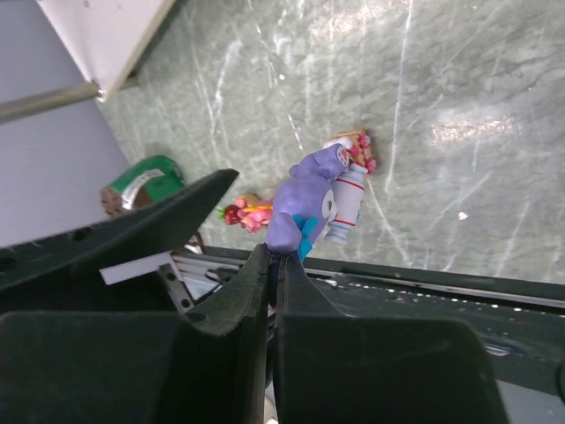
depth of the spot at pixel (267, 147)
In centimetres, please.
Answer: Maybe 46.8 centimetres.
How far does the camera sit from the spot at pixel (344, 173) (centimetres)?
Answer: Looks like 17.9 centimetres.
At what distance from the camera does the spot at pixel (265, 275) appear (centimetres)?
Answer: Maybe 10.6 centimetres.
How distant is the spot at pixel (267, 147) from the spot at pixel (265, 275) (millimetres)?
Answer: Approximately 377 millimetres.
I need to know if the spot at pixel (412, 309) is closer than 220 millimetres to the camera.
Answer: no
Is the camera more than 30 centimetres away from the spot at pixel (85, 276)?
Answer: no
